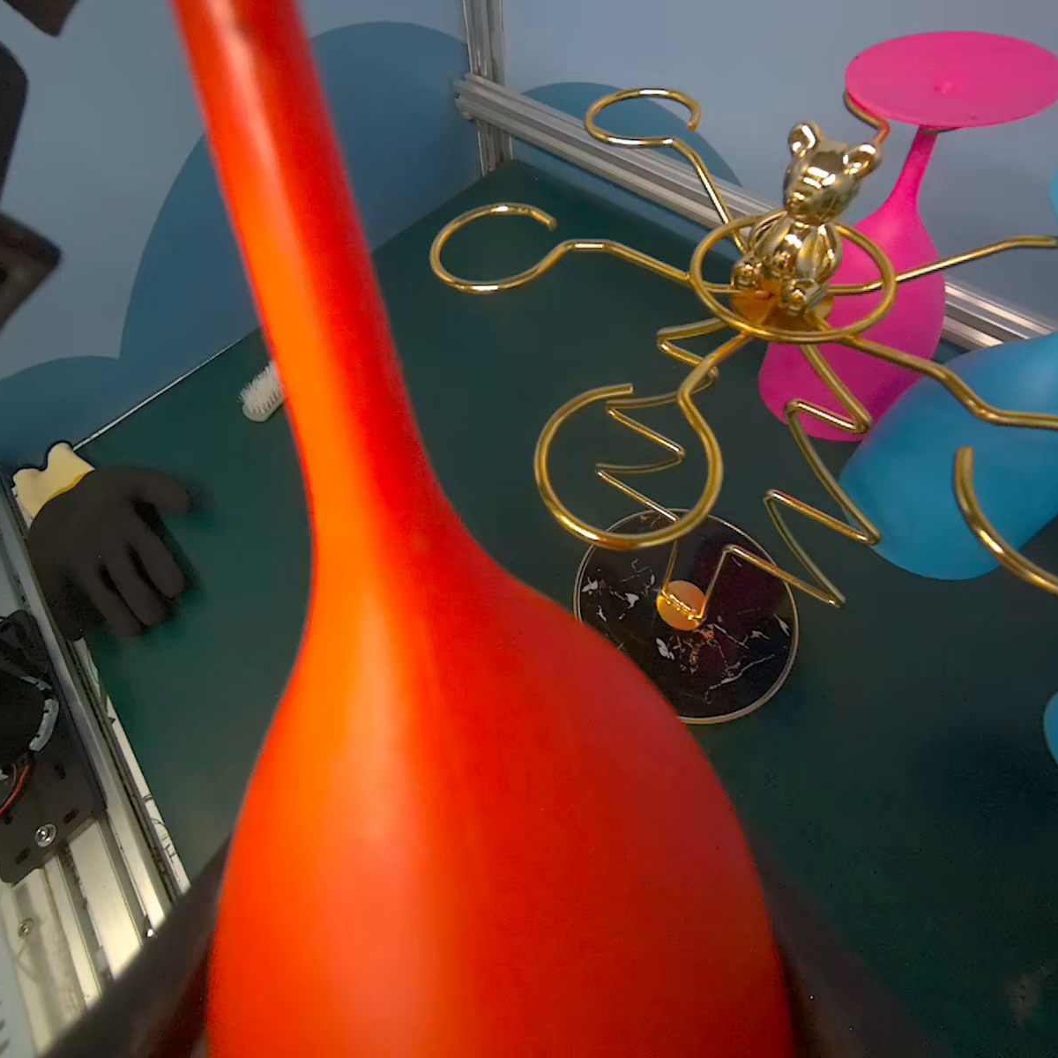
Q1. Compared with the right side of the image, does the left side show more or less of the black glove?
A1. more

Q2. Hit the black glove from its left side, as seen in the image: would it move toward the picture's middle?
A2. yes

